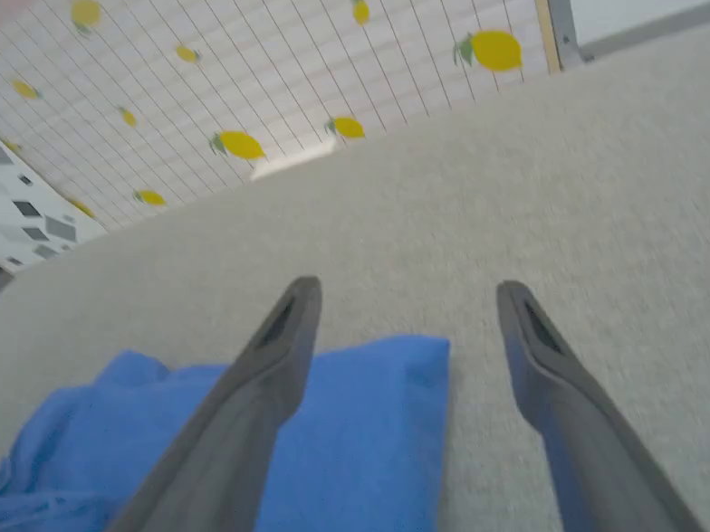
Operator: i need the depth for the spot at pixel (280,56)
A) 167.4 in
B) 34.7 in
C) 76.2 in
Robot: B
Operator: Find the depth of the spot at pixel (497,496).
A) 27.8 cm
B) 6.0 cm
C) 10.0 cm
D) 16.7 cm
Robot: D
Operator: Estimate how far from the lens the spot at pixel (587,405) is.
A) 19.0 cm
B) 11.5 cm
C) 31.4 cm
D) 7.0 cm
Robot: D
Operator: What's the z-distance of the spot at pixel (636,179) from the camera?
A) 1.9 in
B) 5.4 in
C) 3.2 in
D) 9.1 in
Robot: D
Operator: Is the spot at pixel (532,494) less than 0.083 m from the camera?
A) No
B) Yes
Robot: A
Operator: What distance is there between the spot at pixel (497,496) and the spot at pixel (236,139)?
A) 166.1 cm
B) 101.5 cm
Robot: B
